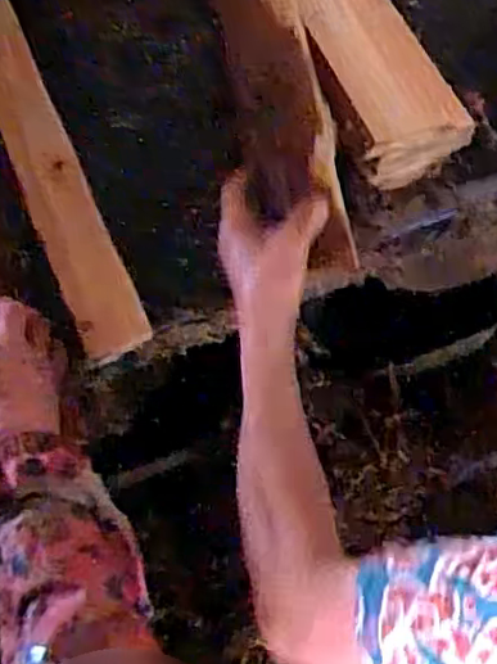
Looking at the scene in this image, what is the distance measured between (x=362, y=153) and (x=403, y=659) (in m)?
0.41

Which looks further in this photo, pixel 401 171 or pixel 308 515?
pixel 401 171

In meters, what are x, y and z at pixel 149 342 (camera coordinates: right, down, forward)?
(-0.087, 0.009, 0.700)

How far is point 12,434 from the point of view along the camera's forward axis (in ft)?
1.67

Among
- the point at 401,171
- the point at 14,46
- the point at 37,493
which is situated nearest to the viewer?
the point at 37,493

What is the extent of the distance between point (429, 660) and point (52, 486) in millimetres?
238

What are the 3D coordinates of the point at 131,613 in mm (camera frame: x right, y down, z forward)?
(-66, 160, 456)

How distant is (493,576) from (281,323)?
24.5cm

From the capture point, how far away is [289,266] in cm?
60.7

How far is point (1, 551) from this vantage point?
0.47m

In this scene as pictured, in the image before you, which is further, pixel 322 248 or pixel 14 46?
pixel 14 46

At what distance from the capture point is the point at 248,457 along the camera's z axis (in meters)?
0.57

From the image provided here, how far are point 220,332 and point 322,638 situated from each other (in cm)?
30.5

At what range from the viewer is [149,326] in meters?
0.68

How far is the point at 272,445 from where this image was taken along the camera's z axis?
0.57 metres

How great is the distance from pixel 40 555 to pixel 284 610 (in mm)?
164

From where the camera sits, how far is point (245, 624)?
1.46 metres

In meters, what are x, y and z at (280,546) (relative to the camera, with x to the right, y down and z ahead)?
(0.022, 0.145, 0.541)

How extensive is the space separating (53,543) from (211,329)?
0.30 metres

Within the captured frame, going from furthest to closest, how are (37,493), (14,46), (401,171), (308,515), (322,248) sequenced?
(14,46)
(401,171)
(322,248)
(308,515)
(37,493)

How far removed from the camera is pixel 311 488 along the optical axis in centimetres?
55.8

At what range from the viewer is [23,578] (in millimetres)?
457

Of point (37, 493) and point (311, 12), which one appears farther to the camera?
point (311, 12)
